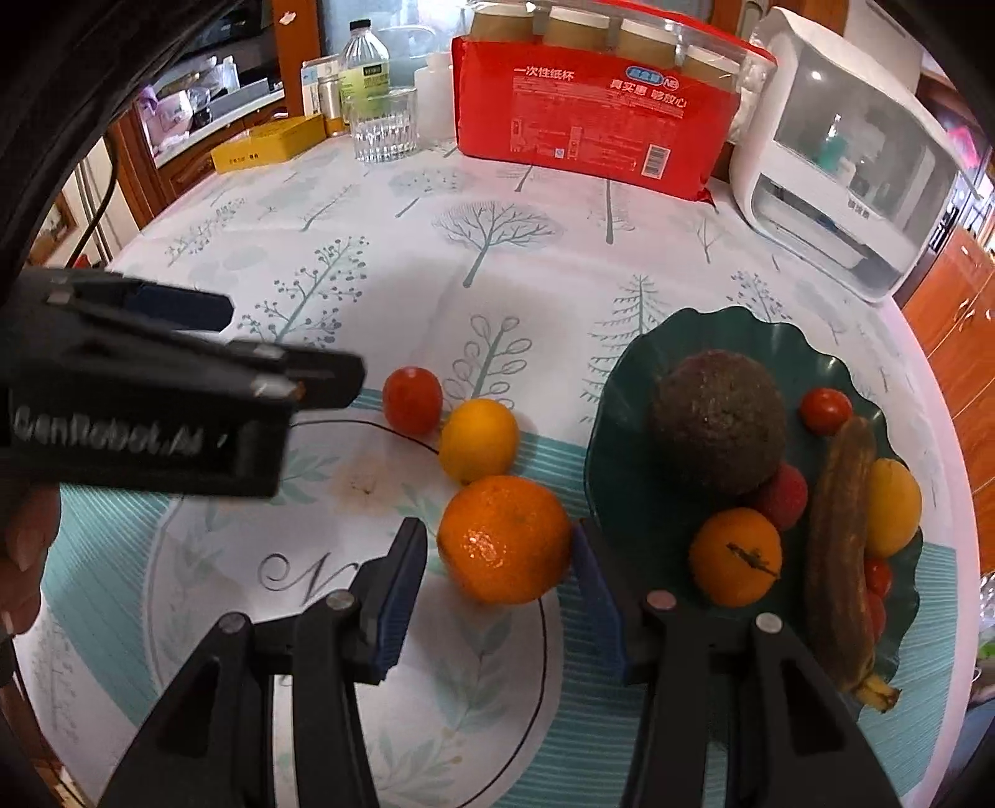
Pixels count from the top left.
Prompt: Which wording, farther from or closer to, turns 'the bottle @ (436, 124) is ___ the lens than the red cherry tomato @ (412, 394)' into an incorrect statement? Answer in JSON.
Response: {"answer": "closer to"}

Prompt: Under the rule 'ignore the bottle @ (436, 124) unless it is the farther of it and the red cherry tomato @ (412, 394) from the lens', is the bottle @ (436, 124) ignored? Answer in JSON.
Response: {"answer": "no"}

